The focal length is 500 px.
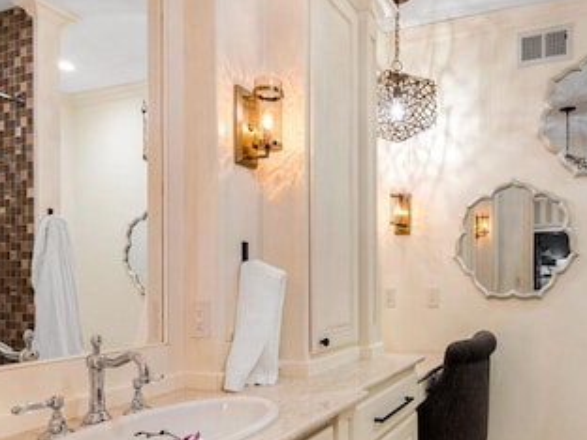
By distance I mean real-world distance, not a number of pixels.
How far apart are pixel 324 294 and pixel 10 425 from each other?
3.76 feet

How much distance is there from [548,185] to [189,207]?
2015mm

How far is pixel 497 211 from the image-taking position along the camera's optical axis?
2.85 m

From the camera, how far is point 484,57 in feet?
9.83

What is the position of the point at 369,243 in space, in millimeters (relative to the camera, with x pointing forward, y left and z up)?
(2458, -399, -124)

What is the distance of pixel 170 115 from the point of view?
1.87 meters

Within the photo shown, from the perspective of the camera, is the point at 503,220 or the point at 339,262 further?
the point at 503,220

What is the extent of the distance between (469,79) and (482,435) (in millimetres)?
2116

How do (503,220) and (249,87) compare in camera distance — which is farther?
(503,220)

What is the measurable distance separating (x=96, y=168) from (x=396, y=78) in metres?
1.74

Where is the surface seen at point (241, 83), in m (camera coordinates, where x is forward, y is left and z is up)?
(2.02, 0.16, 0.50)

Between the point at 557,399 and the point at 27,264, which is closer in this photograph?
the point at 27,264

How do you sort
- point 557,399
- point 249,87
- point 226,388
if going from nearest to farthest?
point 226,388 → point 249,87 → point 557,399

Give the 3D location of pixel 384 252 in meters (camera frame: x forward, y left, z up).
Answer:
(3.23, -0.62, -0.22)

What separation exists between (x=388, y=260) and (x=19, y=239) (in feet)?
7.27

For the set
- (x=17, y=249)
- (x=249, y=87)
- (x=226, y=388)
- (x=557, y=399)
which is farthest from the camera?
(x=557, y=399)

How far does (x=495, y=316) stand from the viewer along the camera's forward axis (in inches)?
110

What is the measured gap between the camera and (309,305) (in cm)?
201

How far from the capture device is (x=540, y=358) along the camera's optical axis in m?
2.61

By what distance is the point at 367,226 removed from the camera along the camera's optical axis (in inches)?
96.9

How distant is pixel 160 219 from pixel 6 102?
52 centimetres

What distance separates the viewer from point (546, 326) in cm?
262

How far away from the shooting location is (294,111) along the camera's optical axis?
6.81 ft
